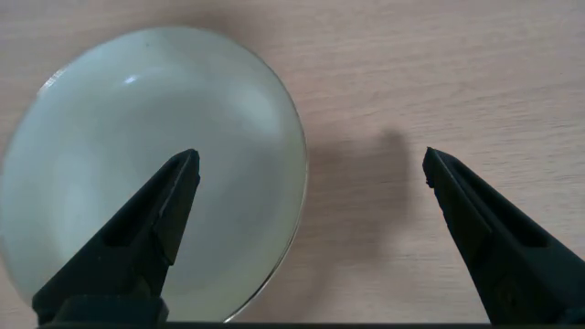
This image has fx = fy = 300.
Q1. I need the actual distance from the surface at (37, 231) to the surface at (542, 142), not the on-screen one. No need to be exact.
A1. 227 millimetres

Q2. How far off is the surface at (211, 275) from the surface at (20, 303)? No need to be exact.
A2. 92 millimetres

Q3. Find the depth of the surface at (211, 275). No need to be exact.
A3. 132 millimetres

